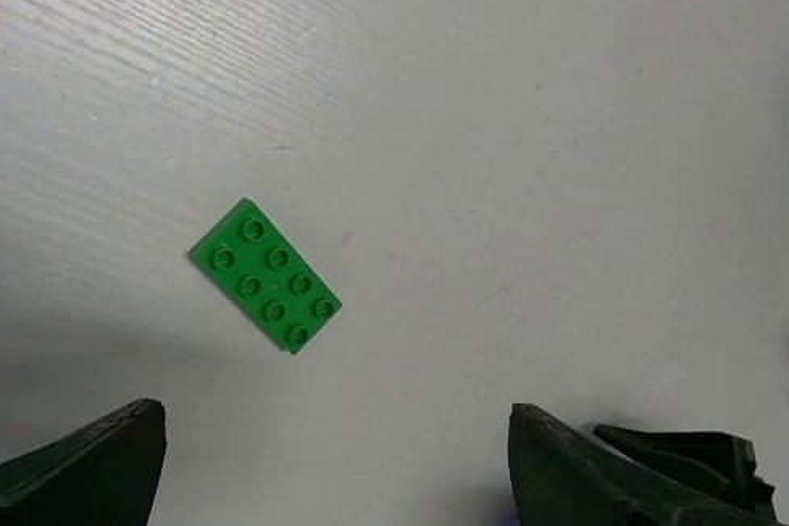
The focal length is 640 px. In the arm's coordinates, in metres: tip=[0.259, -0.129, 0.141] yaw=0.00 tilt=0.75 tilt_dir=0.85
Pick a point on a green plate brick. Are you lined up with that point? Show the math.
Green plate brick: at (244, 254)
Going straight down, the gripper lands at: (176, 293)
Error right in the picture ≈ 0.026 m
Error up in the picture ≈ 0.015 m
Picture right, in the arm's axes = (cos(yaw), sin(yaw)) = (cos(0.00), sin(0.00)) = (1.000, 0.000)
Picture up, in the arm's axes = (-sin(yaw), cos(yaw)) = (0.000, 1.000)
Move = error right × picture right + error up × picture up = 0.026 × (1.000, 0.000) + 0.015 × (0.000, 1.000) = (0.026, 0.015) m
Target = tip + move = (0.259, -0.129) + (0.026, 0.015) = (0.285, -0.114) m
Distance to move = √(0.026² + 0.015²) = 0.030 m
Lined up (within 0.02 m)? 0.030 ≥ 0.02, so no
